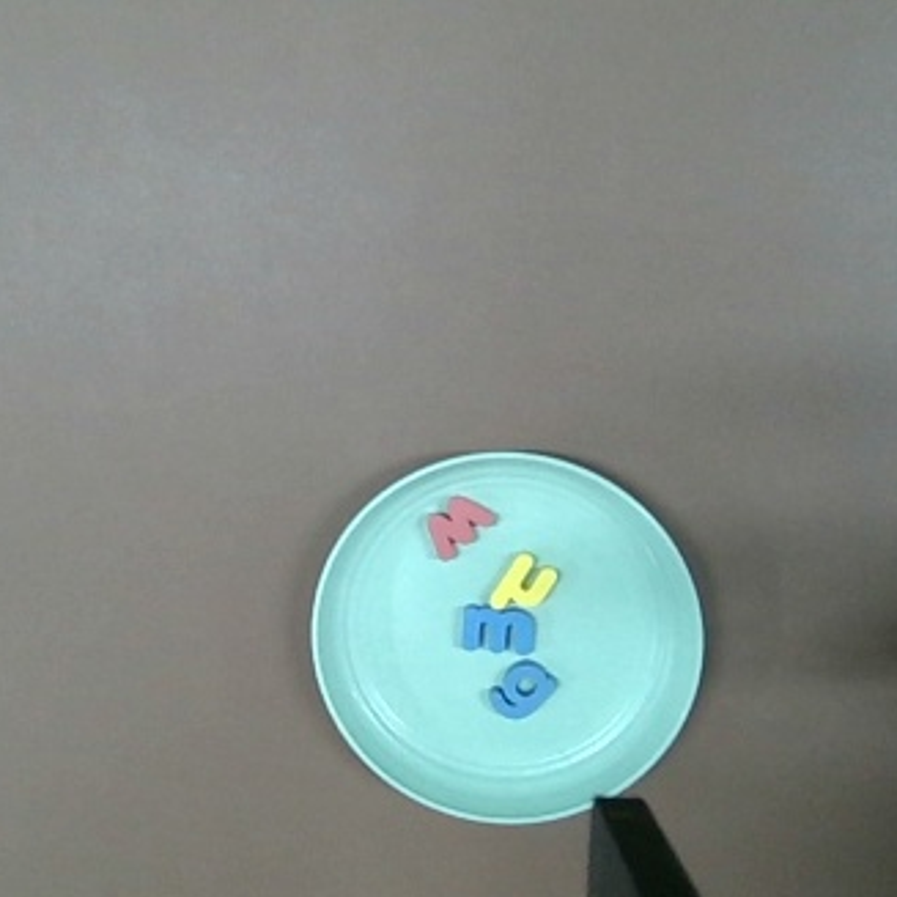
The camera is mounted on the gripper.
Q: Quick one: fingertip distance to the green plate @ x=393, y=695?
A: Around 0.424 m, I'd say.
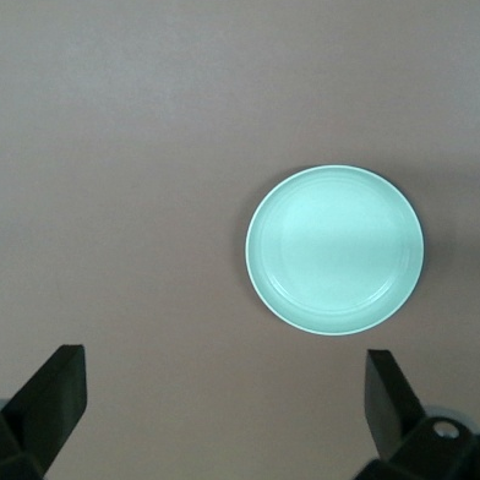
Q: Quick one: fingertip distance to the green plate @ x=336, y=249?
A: Around 0.407 m, I'd say.
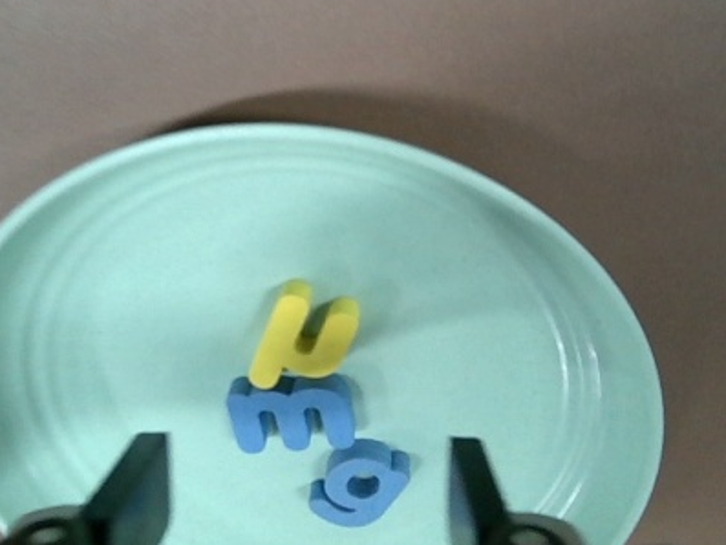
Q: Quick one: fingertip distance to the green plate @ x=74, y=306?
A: Around 0.089 m, I'd say.
